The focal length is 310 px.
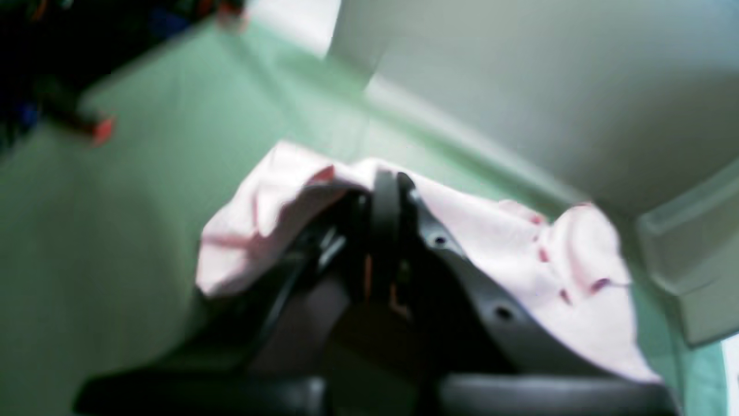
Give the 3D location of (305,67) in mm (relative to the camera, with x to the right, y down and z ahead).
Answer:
(-132, -271, 590)

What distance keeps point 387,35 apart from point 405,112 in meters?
0.144

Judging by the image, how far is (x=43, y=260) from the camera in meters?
0.290

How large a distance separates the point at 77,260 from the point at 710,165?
0.979m

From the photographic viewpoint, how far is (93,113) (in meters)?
0.389

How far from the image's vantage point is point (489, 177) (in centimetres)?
61.0

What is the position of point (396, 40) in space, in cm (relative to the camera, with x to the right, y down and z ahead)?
(4.0, -32.0, 58.8)

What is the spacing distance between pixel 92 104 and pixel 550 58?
69.1cm

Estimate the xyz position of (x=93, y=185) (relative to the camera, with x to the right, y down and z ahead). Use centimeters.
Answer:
(-31.1, -2.9, 34.2)

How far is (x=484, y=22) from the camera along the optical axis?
52.6cm

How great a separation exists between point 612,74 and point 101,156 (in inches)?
30.00

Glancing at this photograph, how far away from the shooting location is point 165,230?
1.124 feet

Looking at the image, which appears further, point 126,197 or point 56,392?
point 126,197

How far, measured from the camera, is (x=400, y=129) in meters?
0.587

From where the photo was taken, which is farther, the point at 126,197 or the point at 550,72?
the point at 550,72

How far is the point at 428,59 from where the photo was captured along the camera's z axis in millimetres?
594

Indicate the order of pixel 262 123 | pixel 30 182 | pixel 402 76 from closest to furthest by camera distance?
pixel 30 182 → pixel 262 123 → pixel 402 76

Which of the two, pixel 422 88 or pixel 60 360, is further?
pixel 422 88

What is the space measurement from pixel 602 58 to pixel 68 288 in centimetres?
77.2

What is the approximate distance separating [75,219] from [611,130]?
820mm

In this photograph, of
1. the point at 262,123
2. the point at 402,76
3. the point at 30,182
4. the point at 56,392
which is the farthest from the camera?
the point at 402,76

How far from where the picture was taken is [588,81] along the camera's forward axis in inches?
21.51

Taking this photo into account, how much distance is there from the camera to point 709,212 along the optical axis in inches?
23.89
